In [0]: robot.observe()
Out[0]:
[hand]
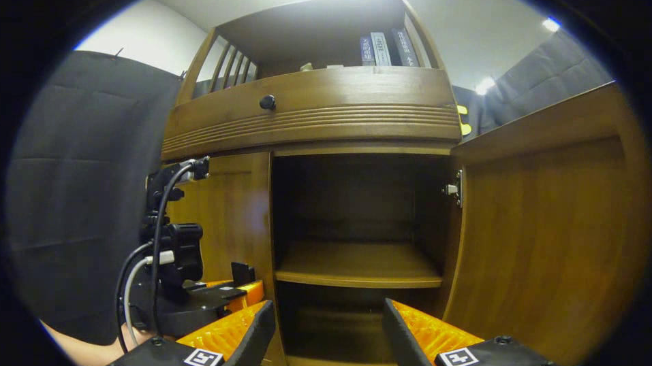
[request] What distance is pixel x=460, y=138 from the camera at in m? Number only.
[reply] 0.266
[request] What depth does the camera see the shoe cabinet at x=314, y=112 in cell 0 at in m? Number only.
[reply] 0.310
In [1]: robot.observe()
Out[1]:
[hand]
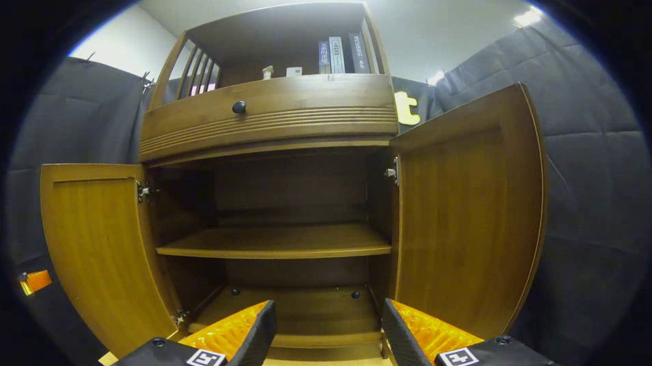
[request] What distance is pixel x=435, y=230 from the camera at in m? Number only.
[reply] 0.237
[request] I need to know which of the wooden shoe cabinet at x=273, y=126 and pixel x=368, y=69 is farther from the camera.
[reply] pixel x=368, y=69
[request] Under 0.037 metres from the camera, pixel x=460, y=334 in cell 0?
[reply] no
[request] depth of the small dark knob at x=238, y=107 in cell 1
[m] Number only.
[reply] 0.358
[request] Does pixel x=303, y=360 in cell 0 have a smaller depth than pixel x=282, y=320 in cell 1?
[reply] yes
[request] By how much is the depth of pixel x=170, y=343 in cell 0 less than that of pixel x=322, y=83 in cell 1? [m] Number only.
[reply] 0.326
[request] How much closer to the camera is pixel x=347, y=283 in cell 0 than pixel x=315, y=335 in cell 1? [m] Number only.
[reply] 0.130
